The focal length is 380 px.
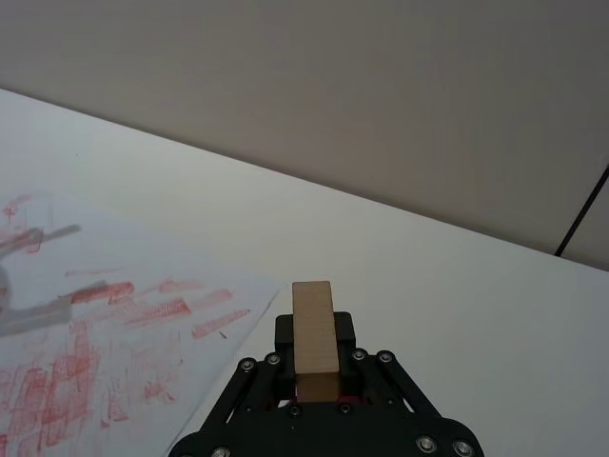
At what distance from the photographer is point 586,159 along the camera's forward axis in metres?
0.315

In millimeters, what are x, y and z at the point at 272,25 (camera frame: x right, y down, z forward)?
(-33, -200, 365)

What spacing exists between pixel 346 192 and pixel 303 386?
0.973 ft

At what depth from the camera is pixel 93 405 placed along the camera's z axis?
0.673ft

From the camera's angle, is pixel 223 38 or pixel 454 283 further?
pixel 223 38

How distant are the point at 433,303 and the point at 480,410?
3.17 inches

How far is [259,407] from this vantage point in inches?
4.73

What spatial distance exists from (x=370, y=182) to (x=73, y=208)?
291 mm

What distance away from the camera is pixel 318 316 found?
0.507ft

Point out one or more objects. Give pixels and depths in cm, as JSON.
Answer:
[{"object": "stamp", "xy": [314, 337], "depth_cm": 14.9}]

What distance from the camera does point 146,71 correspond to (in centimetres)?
44.9

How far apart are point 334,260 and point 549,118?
0.217 metres

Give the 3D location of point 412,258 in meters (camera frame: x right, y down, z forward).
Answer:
(0.090, 0.025, 0.316)

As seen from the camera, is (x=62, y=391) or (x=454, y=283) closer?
(x=62, y=391)

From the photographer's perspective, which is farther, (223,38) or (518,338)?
(223,38)

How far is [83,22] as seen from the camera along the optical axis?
1.486 ft

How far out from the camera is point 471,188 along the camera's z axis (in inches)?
14.27

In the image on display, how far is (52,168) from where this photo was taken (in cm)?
39.6
